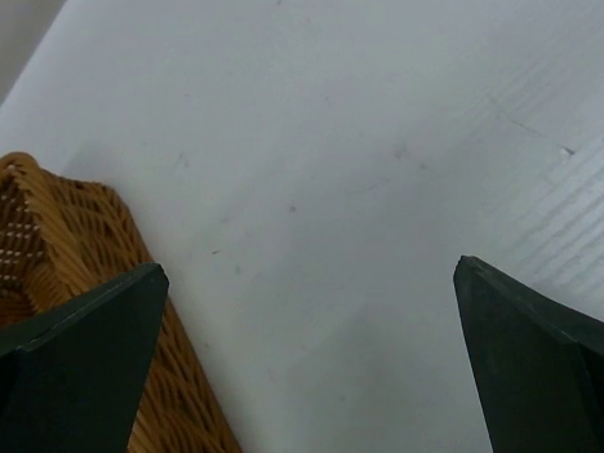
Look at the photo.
Prompt: camera to point column 44, row 22 distance pls
A. 0.475 m
B. 0.132 m
C. 0.310 m
D. 0.203 m
Response: A.

Prompt: Quick one: point column 429, row 412 nearer the lens than point column 232, row 298?
A. Yes
B. No
Response: A.

Prompt: For this image, is the camera closer to point column 10, row 316 or not, when compared with point column 500, row 169?
A. Yes
B. No
Response: B.

